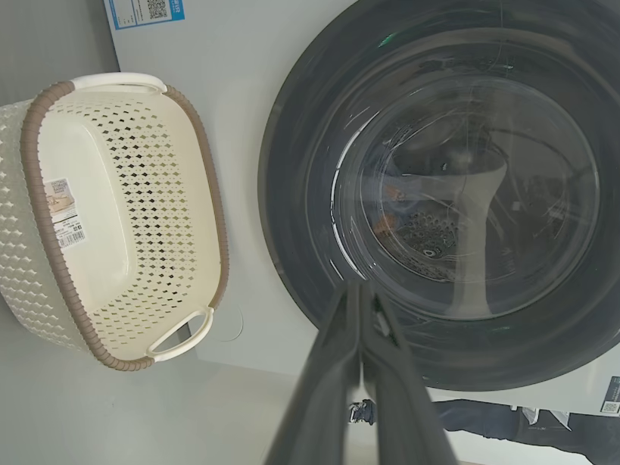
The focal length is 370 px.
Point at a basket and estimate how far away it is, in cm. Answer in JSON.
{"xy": [88, 181], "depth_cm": 42.5}
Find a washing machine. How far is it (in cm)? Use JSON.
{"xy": [494, 124], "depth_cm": 38.4}
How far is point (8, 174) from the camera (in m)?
0.261
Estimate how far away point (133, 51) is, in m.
0.411
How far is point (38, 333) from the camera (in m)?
0.342
